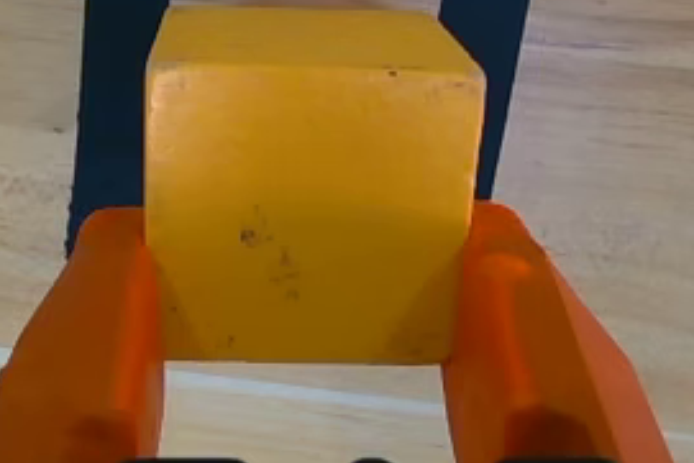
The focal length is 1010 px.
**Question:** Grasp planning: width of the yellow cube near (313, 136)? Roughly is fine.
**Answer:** 4 centimetres

